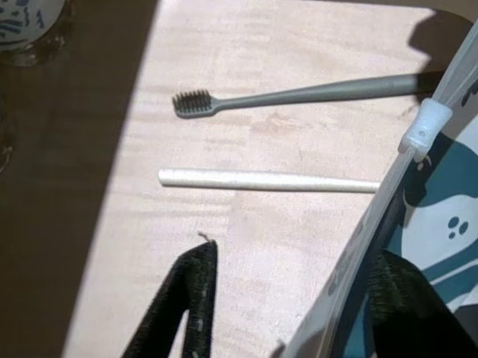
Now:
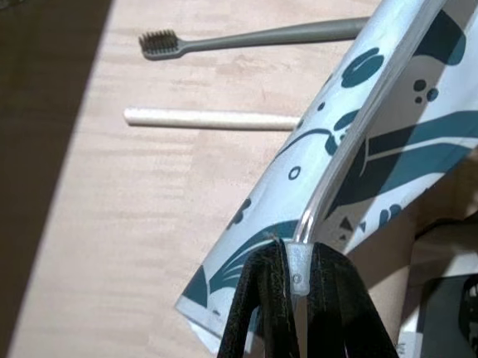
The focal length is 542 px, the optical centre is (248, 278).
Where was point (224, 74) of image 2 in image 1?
[259, 133]
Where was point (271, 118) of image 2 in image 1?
[309, 180]
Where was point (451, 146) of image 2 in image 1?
moved
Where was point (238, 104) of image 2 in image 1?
[274, 163]
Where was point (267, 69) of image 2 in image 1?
[302, 127]
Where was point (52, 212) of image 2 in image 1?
[86, 276]
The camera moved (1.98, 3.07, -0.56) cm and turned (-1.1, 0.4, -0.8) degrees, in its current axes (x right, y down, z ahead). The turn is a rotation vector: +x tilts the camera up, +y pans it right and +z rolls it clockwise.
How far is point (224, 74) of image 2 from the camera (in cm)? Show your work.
Match in image 1: (259, 133)
Lens distortion: small
Without the rotation = (259, 133) rotated by (1.1, -0.4, 0.8) degrees = (257, 122)
Shift in y = 122 − 74 = 48 px
Pixels from centre = 122 − 278 = -156 px
Depth = (focal length × move down − pixels from centre × move ahead) / shift = (542 × 3.07 − (-156) × (-0.56)) / 48 = (1663.94 − 87.36) / 48 = 1576.58 / 48 = 32.8 cm
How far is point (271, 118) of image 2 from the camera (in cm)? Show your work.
Match in image 1: (309, 180)
Lens distortion: small
Without the rotation = (309, 180) rotated by (1.1, -0.4, 0.8) degrees = (307, 170)
Shift in y = 170 − 118 = 52 px
Pixels from centre = 170 − 278 = -108 px
Depth = (focal length × move down − pixels from centre × move ahead) / shift = (542 × 3.07 − (-108) × (-0.56)) / 52 = (1663.94 − 60.48) / 52 = 1603.46 / 52 = 30.8 cm
